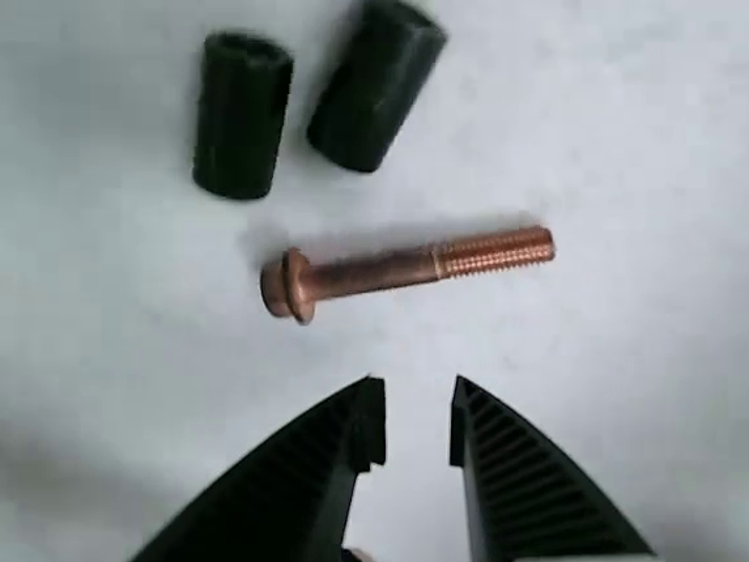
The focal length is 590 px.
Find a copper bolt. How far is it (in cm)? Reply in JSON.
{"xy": [293, 284], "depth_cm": 15.2}
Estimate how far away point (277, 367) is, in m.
0.188
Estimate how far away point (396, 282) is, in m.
0.152
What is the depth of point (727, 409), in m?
0.178
